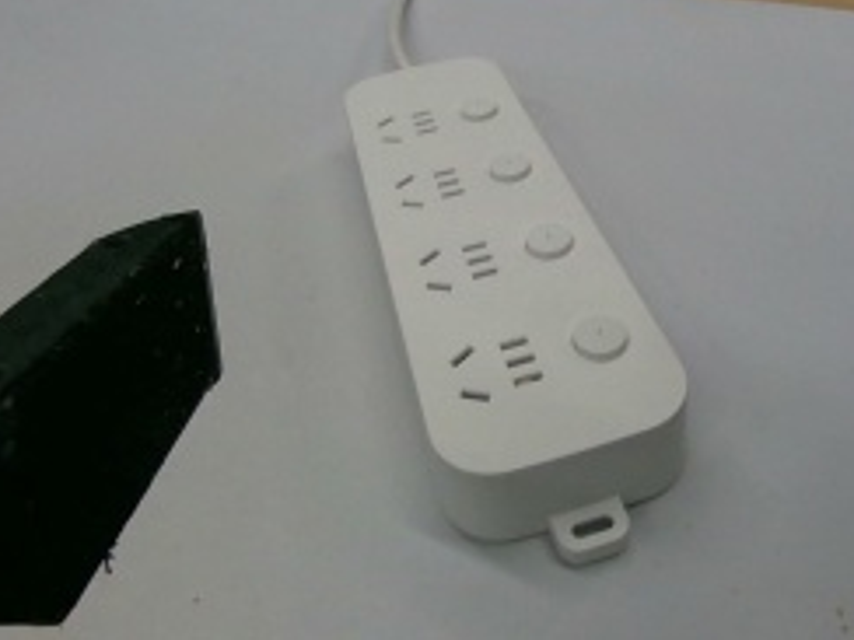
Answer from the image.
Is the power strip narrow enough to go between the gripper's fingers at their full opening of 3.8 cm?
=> no
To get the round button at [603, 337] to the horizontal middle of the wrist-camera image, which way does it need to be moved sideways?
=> left
